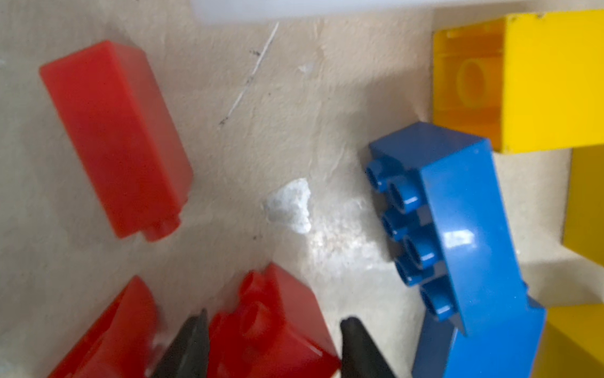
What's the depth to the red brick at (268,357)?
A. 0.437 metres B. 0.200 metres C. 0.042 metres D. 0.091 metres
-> D.
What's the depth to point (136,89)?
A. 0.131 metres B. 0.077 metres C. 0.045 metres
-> B.
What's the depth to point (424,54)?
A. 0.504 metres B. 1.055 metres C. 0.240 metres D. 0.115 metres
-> D.
